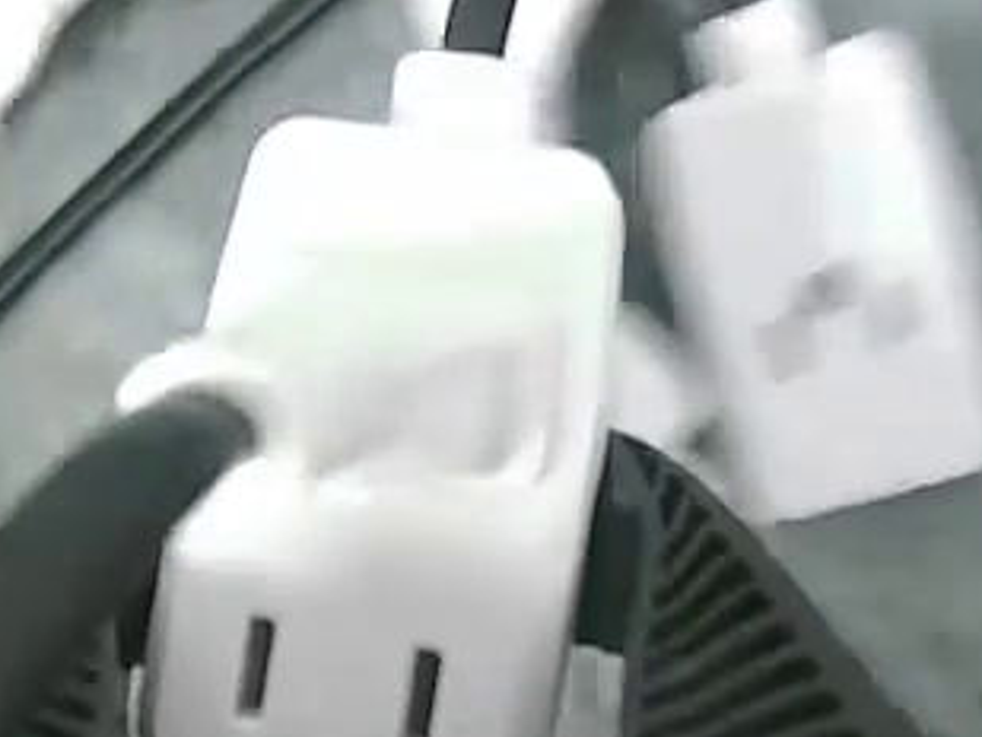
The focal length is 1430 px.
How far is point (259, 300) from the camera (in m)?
0.107
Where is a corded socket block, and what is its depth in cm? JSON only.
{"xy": [367, 592], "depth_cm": 10.1}
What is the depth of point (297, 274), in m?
0.108
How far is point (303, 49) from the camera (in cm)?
19.7
